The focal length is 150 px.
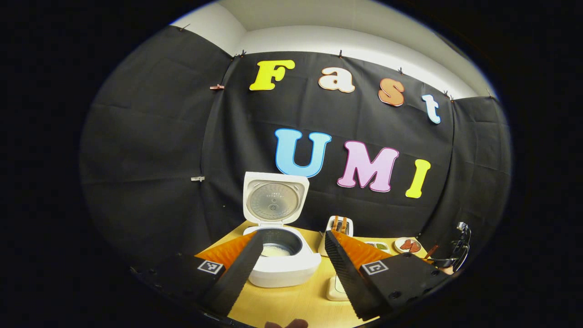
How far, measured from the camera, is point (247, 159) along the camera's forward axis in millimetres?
878

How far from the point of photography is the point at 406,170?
0.723 metres

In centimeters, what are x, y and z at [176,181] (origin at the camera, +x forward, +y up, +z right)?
(69.5, -10.1, -72.0)

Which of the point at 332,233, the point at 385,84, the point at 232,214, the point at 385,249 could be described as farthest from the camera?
the point at 232,214

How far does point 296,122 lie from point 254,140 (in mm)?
283

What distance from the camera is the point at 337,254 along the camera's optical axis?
0.320 ft

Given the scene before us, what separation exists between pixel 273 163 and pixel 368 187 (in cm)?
59.8

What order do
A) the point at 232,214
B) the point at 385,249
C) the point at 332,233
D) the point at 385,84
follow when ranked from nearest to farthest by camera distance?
the point at 332,233, the point at 385,249, the point at 385,84, the point at 232,214

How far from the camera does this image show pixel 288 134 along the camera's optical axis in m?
0.828

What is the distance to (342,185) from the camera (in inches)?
31.84

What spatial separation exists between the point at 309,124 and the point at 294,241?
0.693 meters

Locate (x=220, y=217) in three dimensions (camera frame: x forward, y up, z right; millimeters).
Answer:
(951, -438, -541)

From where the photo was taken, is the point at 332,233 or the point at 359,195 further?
the point at 359,195

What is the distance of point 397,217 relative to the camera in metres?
0.759

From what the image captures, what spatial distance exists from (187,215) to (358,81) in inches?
60.85

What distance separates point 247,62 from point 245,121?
0.581m

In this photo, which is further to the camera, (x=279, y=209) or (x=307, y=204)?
(x=307, y=204)

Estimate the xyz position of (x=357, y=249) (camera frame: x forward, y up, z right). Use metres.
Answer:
(0.093, -0.077, 0.054)

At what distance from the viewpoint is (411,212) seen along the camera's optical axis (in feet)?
2.422

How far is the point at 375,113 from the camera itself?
72.0 centimetres

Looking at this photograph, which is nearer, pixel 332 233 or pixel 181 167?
pixel 332 233

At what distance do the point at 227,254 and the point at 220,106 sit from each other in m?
1.052

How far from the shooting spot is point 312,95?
2.562 feet
